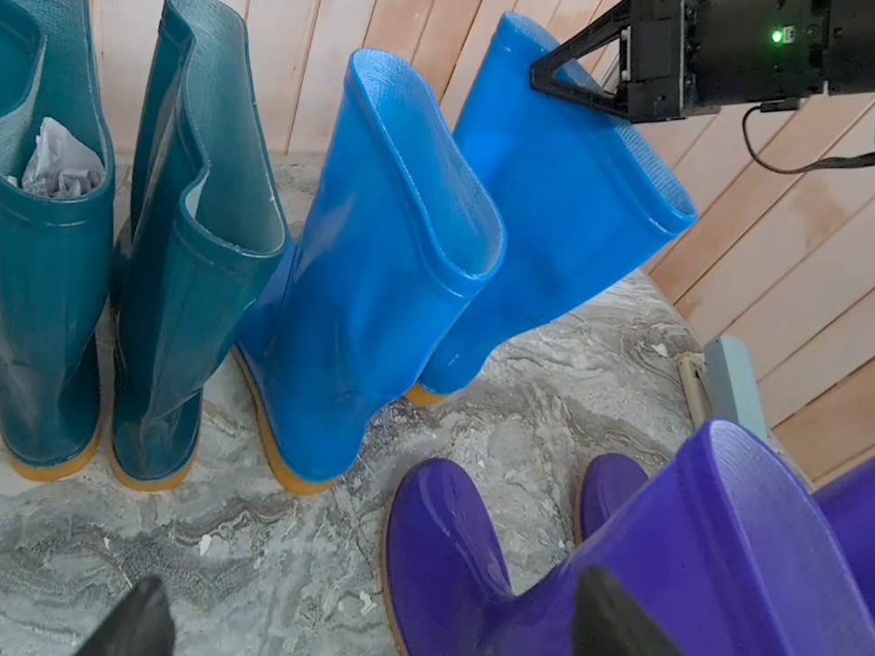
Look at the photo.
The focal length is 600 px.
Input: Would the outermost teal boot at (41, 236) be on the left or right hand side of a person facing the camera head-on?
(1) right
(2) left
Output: 1
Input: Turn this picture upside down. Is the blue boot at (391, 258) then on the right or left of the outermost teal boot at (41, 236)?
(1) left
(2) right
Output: 1
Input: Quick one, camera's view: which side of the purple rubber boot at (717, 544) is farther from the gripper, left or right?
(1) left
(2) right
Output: 2
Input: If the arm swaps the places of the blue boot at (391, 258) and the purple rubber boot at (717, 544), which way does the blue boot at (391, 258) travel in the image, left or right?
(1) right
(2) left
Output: 1
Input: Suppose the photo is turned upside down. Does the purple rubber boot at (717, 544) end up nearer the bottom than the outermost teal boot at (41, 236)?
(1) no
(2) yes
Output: 1
